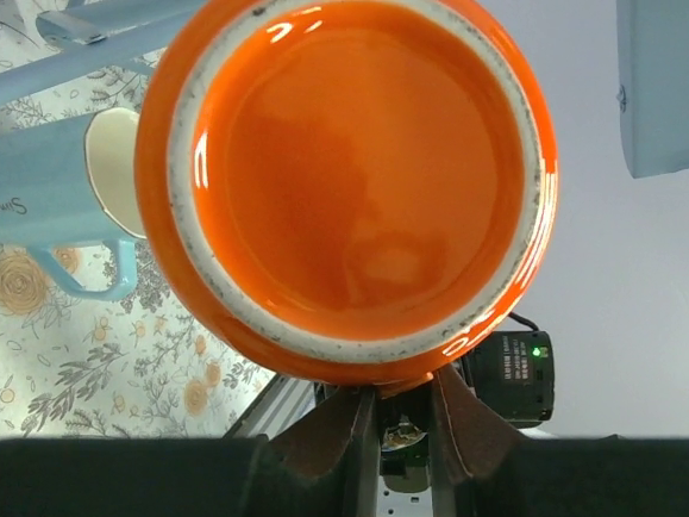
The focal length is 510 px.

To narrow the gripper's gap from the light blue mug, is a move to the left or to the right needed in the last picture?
Left
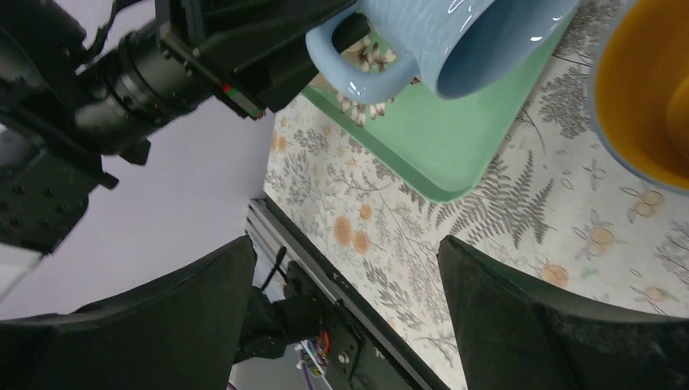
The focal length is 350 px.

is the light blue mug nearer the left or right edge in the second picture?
Right
